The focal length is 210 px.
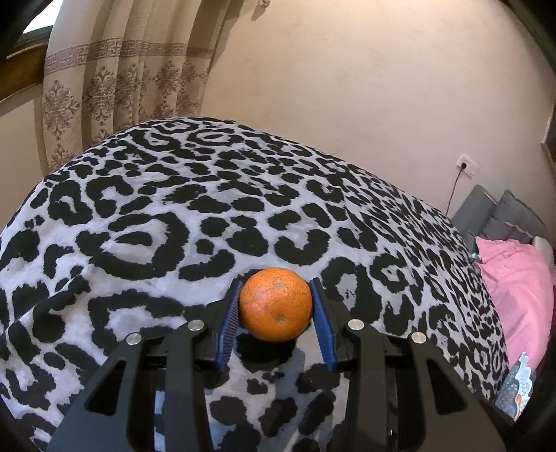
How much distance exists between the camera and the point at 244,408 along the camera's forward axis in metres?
0.09

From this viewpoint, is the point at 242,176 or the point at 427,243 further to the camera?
the point at 427,243

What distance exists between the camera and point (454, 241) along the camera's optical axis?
0.36m

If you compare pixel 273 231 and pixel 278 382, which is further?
pixel 273 231

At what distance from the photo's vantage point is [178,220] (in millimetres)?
171

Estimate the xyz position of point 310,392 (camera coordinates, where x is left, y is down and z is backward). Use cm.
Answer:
(-2.3, 11.0, -11.2)

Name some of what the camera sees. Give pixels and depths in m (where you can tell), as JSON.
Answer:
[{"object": "wall socket", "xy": [470, 164]}, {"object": "patterned curtain", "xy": [122, 77], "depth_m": 0.331}, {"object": "pink cloth", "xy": [514, 278]}, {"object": "leopard-print cover", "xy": [174, 216], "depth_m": 0.172}]

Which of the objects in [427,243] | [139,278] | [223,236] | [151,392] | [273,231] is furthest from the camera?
[427,243]

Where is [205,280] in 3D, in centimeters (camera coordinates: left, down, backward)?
(5.1, 3.7, -14.6)

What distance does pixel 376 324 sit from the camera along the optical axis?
0.16 metres

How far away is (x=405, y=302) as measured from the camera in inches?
7.48

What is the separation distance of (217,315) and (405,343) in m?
0.08

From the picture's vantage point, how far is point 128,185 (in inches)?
6.80

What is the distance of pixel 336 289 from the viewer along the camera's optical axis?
177 mm

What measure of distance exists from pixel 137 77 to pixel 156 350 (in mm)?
733

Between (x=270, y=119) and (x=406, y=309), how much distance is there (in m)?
1.03

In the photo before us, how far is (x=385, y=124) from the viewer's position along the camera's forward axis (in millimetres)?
875

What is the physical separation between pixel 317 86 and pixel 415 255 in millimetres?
917
